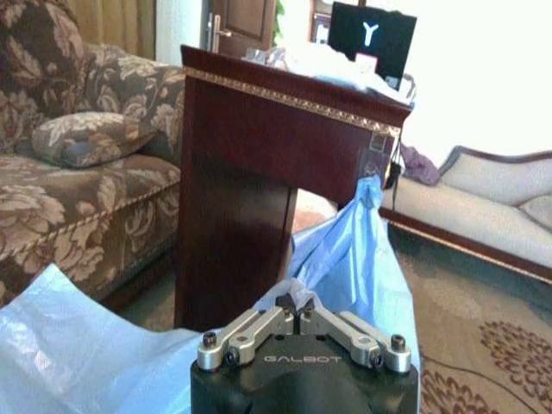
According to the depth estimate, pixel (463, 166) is 2.29 m from the camera.
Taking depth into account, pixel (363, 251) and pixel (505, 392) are 1.29 m apart.
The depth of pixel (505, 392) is 1.28 m.
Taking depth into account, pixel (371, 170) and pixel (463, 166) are 2.22 m apart.
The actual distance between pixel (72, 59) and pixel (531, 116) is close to 2.91 m.
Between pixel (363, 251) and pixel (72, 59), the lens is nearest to pixel (363, 251).
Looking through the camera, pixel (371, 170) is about 0.53 m away.
